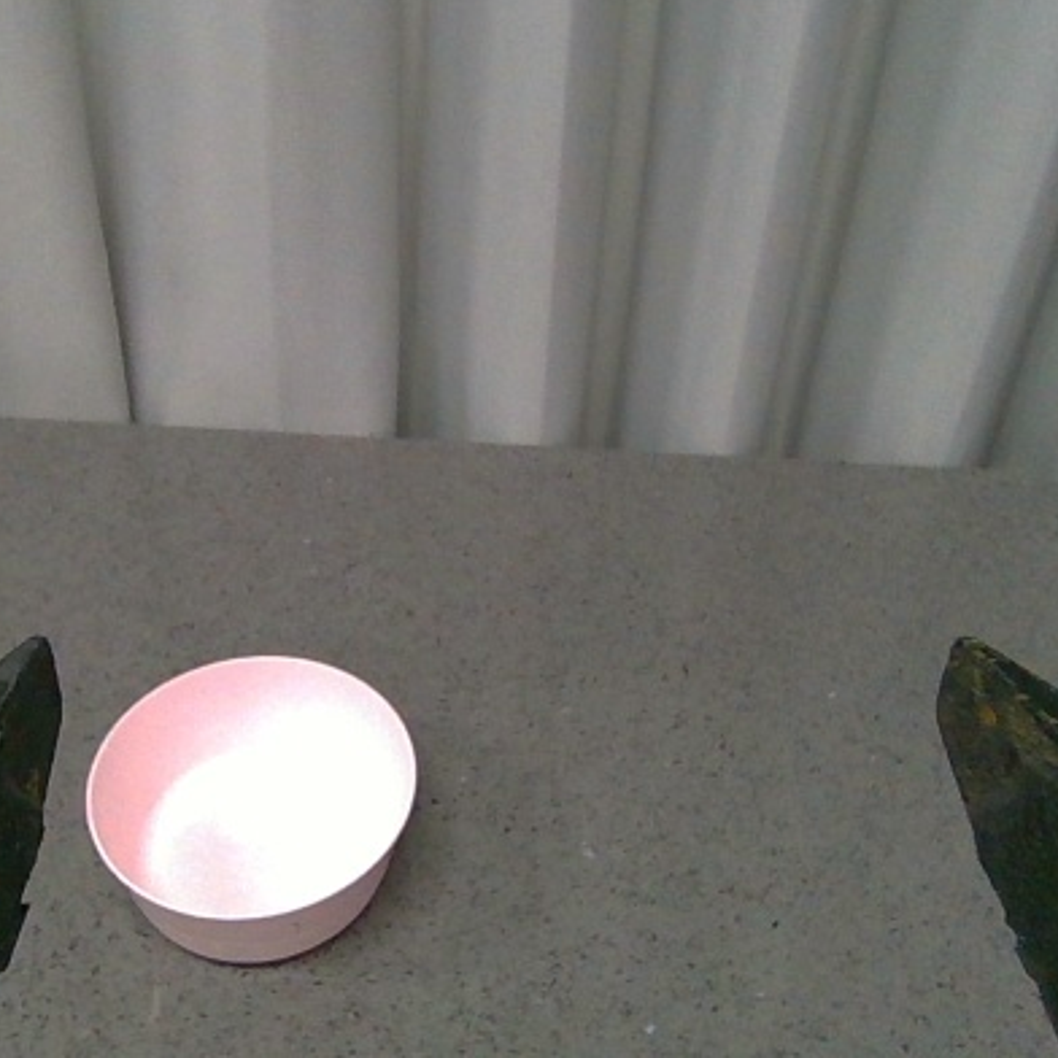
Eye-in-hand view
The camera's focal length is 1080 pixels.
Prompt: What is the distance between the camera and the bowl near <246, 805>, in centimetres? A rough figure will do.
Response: 45 cm

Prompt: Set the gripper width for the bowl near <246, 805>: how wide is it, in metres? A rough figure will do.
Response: 0.13 m

